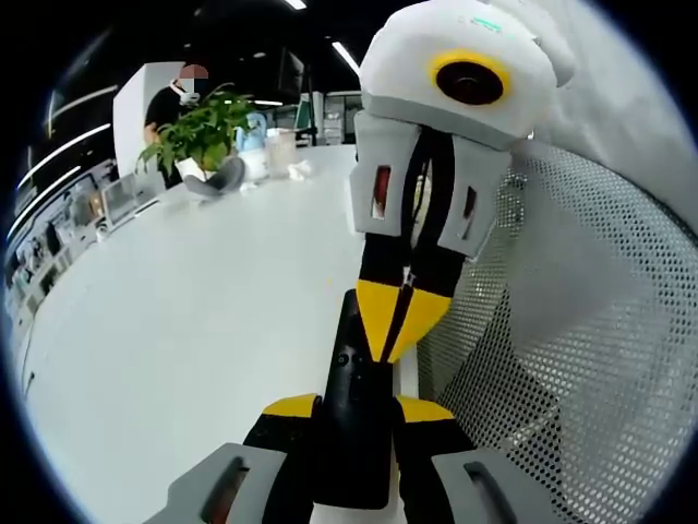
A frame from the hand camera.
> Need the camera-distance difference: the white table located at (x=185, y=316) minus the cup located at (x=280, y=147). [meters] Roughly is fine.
-0.33 m
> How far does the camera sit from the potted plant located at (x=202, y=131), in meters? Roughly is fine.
0.39 m
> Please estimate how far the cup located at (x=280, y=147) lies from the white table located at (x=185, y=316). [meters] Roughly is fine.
0.51 m
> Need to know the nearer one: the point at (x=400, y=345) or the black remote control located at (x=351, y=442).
the black remote control located at (x=351, y=442)
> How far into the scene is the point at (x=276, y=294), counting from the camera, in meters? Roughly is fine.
0.20 m
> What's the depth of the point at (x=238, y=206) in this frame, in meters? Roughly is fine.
0.40 m
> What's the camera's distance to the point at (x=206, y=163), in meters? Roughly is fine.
0.46 m
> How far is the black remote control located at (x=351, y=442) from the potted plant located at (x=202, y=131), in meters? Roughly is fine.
0.70 m
